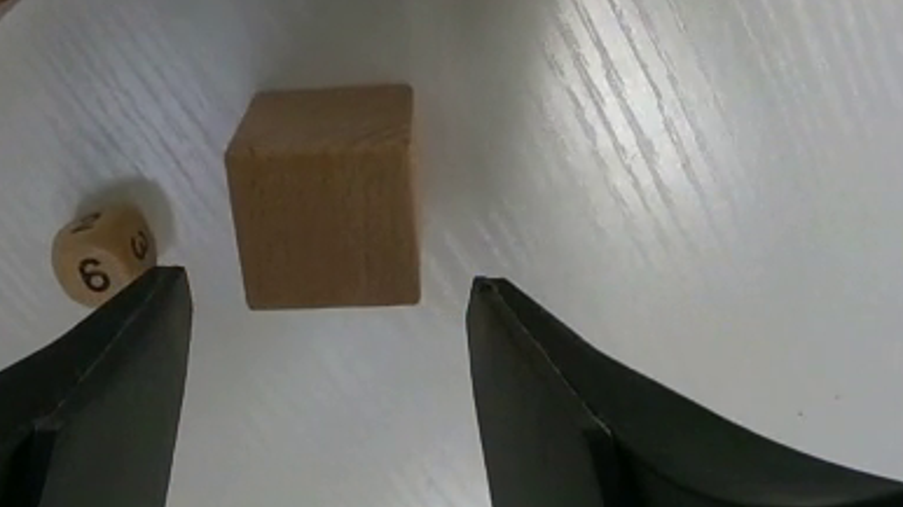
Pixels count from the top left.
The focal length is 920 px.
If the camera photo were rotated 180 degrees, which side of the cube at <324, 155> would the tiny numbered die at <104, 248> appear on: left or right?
right
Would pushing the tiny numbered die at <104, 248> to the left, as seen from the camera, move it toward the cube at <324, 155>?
no
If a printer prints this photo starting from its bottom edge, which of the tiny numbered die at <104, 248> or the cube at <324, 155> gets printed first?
the tiny numbered die
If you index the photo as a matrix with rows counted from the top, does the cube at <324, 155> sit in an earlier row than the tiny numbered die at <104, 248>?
yes
